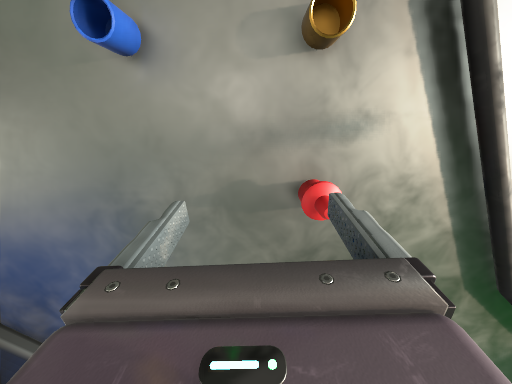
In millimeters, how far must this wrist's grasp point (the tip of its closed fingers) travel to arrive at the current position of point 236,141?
132

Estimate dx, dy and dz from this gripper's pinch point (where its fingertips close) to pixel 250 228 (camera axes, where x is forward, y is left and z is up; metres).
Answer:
(0.146, 0.009, -0.042)

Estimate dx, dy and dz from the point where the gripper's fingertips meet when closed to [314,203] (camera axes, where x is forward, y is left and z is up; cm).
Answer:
(6.9, -6.5, 0.0)

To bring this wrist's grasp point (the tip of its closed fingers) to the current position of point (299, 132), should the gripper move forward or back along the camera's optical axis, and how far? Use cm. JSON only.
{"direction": "forward", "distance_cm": 10.0}

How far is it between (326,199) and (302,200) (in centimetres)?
2.8

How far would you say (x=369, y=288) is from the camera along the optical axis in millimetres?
62

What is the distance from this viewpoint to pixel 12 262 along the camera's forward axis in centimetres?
33.1

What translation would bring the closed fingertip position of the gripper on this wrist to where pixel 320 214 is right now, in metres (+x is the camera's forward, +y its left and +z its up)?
(0.054, -0.067, -0.011)

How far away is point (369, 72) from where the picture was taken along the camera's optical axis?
9.47 inches

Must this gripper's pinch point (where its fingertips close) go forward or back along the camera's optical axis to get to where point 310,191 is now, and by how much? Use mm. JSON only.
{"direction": "forward", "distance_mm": 69}

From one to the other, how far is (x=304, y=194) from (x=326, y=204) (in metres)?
0.031

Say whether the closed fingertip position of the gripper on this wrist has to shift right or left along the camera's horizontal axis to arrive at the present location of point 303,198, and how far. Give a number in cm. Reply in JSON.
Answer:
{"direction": "right", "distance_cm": 5.4}

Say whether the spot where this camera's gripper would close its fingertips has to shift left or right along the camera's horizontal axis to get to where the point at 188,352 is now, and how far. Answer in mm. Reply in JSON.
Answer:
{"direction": "left", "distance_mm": 17}

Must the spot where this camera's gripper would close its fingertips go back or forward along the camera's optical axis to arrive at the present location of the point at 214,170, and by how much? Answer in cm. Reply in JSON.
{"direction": "forward", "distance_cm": 11.6}

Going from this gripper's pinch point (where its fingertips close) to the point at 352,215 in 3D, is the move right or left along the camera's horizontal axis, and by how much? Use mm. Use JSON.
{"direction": "right", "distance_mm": 58}

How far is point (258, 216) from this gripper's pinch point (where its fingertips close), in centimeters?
14.1

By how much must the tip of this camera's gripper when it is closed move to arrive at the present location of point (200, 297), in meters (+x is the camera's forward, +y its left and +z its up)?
(-0.100, 0.018, -0.020)

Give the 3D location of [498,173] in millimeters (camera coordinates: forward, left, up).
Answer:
(255, -300, 23)

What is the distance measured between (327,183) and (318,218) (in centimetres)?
4.3

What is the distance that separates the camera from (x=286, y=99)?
0.821ft
